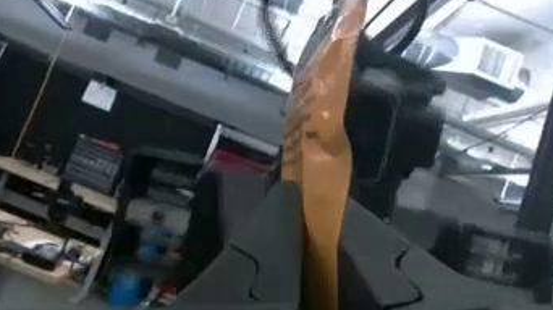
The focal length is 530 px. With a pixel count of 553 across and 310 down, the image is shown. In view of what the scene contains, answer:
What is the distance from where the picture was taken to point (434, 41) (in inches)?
172.42

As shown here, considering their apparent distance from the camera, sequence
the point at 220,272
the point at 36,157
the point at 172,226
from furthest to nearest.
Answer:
the point at 36,157
the point at 172,226
the point at 220,272

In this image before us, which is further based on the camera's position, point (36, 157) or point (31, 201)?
point (36, 157)

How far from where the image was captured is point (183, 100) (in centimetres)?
497.2

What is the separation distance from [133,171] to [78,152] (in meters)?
4.592

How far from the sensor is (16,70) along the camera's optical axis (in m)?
4.687

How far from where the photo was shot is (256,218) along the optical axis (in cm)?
8.7

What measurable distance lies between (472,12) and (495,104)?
1.162 meters

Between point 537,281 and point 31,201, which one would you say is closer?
point 537,281

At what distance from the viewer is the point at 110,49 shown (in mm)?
4967

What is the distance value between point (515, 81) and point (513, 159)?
3.580ft

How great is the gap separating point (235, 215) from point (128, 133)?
4.762m

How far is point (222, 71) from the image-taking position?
16.880ft

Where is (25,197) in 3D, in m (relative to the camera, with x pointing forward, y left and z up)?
(4.056, 1.976, -0.333)

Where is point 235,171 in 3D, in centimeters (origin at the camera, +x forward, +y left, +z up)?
(22.9, 1.8, -0.7)

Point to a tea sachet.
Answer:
(322,129)

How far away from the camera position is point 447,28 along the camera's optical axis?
4286 mm

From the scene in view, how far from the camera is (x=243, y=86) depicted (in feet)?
16.899
